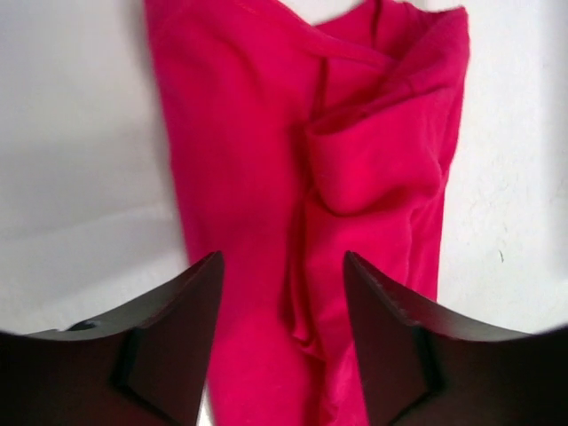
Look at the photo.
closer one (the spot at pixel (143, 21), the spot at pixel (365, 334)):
the spot at pixel (365, 334)
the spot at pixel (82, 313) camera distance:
0.156 m
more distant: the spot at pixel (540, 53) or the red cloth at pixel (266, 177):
the spot at pixel (540, 53)
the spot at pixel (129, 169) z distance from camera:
0.155 m
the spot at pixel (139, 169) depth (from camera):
0.157 m
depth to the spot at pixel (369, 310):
0.103 m
